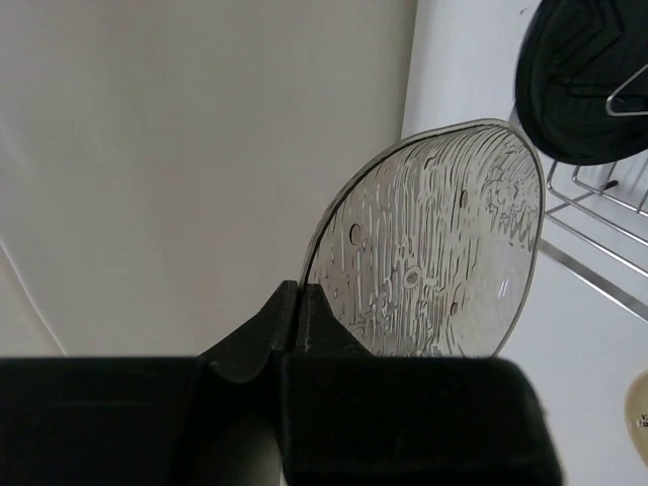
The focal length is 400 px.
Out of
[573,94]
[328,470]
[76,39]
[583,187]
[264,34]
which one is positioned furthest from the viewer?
[264,34]

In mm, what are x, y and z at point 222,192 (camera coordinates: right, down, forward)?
(-129, -74, 543)

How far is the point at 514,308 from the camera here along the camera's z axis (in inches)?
8.45

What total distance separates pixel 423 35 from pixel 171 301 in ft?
1.672

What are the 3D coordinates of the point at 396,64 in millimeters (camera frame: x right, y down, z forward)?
(112, -256, 555)

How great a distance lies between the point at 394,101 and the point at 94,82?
39.1 cm

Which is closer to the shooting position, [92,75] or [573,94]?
[573,94]

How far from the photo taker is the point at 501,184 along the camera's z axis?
18.3 cm

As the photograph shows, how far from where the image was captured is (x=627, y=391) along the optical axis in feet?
1.227

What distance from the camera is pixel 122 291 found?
554mm

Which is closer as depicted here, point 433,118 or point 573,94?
point 573,94

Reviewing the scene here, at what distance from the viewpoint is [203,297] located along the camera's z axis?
621 mm

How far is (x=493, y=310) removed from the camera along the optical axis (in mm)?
208

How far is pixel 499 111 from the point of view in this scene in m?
0.426

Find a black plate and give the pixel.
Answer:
[583,81]

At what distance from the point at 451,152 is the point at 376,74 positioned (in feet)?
1.437

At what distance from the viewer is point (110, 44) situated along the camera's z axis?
1.326ft

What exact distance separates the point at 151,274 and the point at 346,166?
1.074ft
